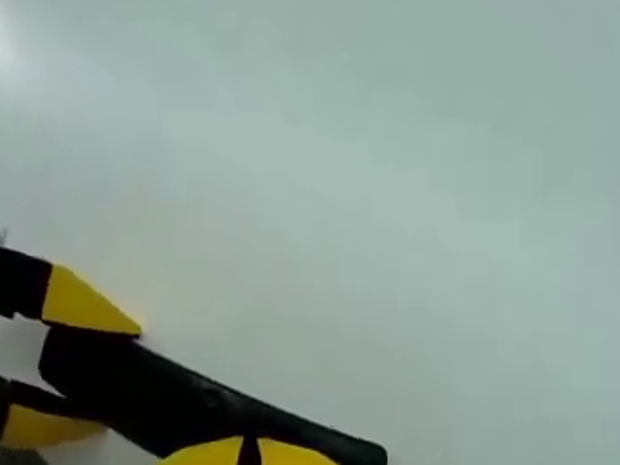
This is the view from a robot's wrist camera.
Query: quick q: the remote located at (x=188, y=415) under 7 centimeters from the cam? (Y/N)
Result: N
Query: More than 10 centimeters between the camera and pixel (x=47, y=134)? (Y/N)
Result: Y
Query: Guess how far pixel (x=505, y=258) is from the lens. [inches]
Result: Around 5.8 inches.
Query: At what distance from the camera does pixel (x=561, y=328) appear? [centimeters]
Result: About 13.4 centimeters from the camera.
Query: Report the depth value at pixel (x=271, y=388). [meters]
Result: Its depth is about 0.139 meters.
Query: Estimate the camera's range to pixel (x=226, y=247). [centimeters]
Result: Approximately 16.0 centimeters.
